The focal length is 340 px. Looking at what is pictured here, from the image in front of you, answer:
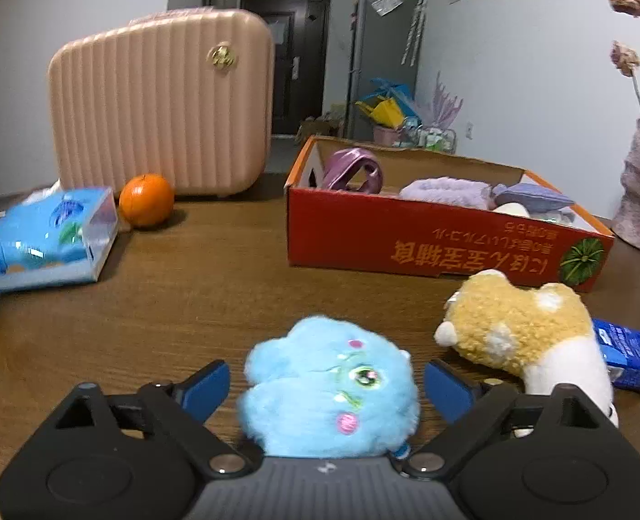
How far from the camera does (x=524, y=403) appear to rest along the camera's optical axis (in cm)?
8.1

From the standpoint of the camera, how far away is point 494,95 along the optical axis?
1359 millimetres

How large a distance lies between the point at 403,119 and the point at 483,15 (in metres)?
1.019

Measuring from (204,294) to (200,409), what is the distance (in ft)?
0.495

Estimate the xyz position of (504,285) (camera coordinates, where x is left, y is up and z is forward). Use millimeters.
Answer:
(-114, -14, 188)

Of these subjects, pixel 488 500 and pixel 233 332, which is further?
pixel 233 332

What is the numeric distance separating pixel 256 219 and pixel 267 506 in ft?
1.117

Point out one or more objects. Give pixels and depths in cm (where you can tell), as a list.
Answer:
- tan-and-white plush dog (525, 340): 16.5 cm
- blue tissue pack (45, 238): 21.9 cm
- bluish cushion (535, 197): 31.8 cm
- wooden table (202, 295): 24.9 cm
- small blue tissue packet (626, 354)
- blue plush toy (330, 397): 11.6 cm

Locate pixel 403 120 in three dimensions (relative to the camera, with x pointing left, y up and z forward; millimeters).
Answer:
(-577, 979, 2190)

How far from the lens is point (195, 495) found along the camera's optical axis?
47 millimetres

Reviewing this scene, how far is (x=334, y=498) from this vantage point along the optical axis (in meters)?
0.048

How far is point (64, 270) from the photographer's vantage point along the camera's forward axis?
9.10 inches

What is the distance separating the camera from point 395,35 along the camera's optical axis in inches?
92.87

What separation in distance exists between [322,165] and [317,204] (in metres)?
0.225

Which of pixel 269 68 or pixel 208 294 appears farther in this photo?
pixel 269 68

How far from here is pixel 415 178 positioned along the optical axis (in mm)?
463

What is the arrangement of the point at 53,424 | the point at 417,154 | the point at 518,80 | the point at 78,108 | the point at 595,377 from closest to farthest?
the point at 53,424, the point at 595,377, the point at 78,108, the point at 417,154, the point at 518,80

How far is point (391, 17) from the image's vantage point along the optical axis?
2.272 metres
